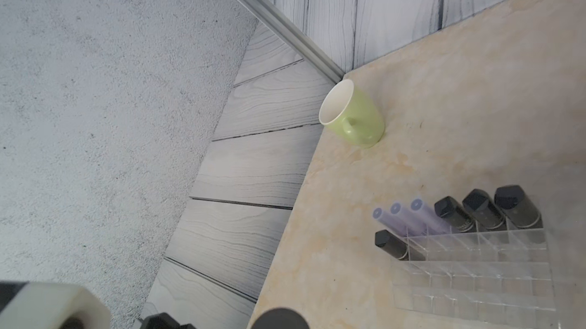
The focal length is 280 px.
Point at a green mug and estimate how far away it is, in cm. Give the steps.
Position in the image: (353, 115)
Edges: (327, 93), (379, 141)
Size in pixels = sqrt((379 - 327)^2 + (141 - 93)^2) = 71 px
Real size ≈ 12.2 cm
Distance from the camera = focal length * real size / size in pixels = 280 * 12.2 / 71 = 48.1 cm
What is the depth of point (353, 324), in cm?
39.8
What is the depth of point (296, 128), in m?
0.682
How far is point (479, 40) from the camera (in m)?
0.402
